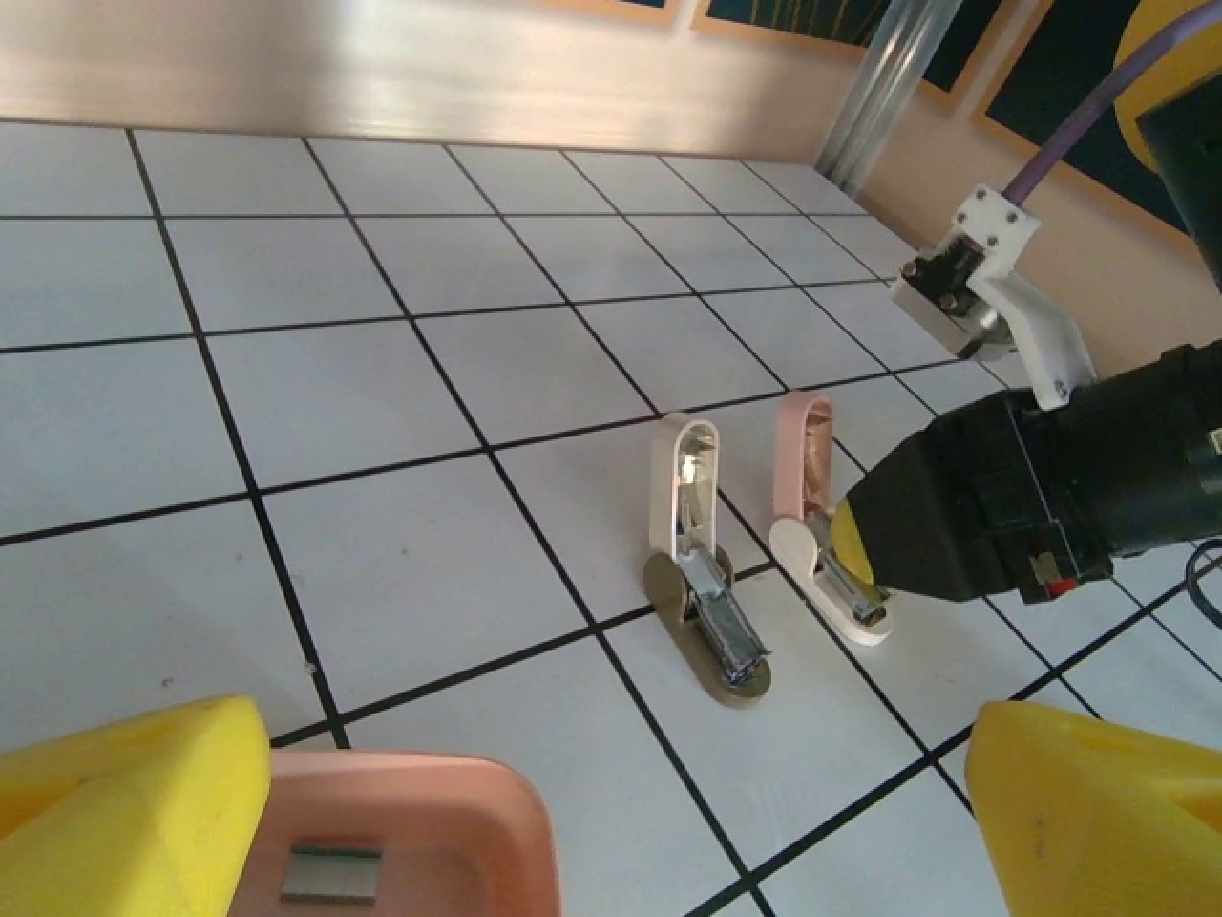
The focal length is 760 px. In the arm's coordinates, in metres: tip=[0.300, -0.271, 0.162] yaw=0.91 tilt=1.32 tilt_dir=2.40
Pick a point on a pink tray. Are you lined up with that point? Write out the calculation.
Pink tray: pixel (445, 807)
Where the gripper would land, going straight down: below the picture
Error right in the picture ~ -0.008 m
Error up in the picture ~ 0.044 m
Picture right, in the arm's axes = (cos(yaw), sin(yaw)) = (cos(0.91), sin(0.91)) = (0.614, 0.790)
Picture up, in the arm's axes = (-sin(yaw), cos(yaw)) = (-0.790, 0.614)
Move = error right * picture right + error up * picture up = -0.008 * (0.614, 0.790) + 0.044 * (-0.790, 0.614) = (-0.040, 0.021) m
Target = tip + move = (0.300, -0.271) + (-0.040, 0.021) = (0.260, -0.250) m
Distance to move = sqrt((-0.040)**2 + 0.021**2) = 0.045 m
Lined up (within 0.02 m)? 0.045 >= 0.02, so no
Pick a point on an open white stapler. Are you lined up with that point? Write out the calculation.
Open white stapler: pixel (688, 554)
Where the gripper would land, going straight down: below the picture
Error right in the picture ~ 0.070 m
Error up in the picture ~ 0.152 m
Picture right, in the arm's axes = (cos(yaw), sin(yaw)) = (cos(0.91), sin(0.91)) = (0.614, 0.790)
Picture up, in the arm's axes = (-sin(yaw), cos(yaw)) = (-0.790, 0.614)
Move = error right * picture right + error up * picture up = 0.070 * (0.614, 0.790) + 0.152 * (-0.790, 0.614) = (-0.077, 0.149) m
Target = tip + move = (0.300, -0.271) + (-0.077, 0.149) = (0.223, -0.122) m
Distance to move = sqrt((-0.077)**2 + 0.149**2) = 0.168 m
Lined up (within 0.02 m)? 0.168 >= 0.02, so no
